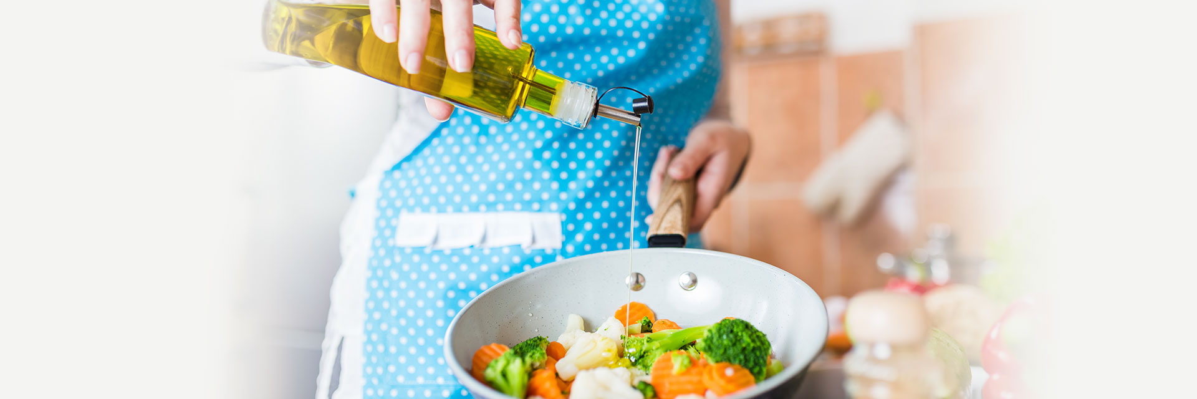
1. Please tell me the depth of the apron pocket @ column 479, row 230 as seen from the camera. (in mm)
approximately 685 mm
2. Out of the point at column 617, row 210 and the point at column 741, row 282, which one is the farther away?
the point at column 617, row 210
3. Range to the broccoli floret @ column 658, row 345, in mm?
approximately 494 mm
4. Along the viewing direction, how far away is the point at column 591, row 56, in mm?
approximately 696 mm
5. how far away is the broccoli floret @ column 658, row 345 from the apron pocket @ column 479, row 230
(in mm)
approximately 247 mm
